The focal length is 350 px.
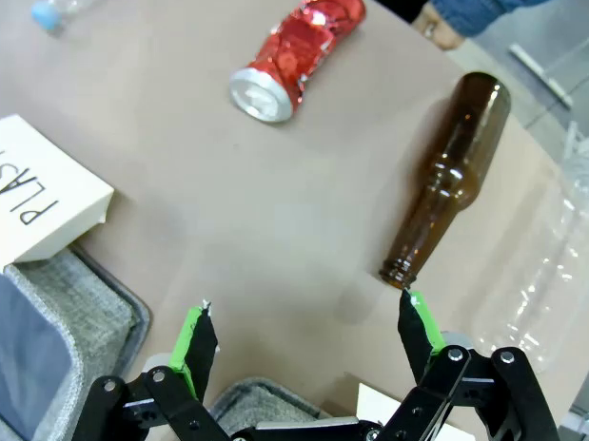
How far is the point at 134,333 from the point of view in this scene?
187 millimetres

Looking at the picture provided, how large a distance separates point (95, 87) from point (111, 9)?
0.248ft

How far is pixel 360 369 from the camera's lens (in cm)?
18.8

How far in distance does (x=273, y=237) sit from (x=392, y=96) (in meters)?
0.12

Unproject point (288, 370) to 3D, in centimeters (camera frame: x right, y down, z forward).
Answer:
(-0.3, 8.7, 18.8)

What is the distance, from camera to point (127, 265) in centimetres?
19.3

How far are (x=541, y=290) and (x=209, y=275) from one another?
218 mm

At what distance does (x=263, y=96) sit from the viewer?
0.19 meters

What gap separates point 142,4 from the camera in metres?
0.22

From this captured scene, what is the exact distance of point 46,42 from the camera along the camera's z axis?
0.723 ft

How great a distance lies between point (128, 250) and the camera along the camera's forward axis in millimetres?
194

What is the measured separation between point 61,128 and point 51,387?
0.19m

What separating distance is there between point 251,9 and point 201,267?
181 mm

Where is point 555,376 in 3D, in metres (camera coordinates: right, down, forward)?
(0.190, 0.111, 0.180)

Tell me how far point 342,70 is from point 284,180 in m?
0.08

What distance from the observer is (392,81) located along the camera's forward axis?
0.21 m

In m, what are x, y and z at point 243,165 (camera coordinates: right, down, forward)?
(-0.030, -0.033, 0.203)

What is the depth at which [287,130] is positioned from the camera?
0.21m
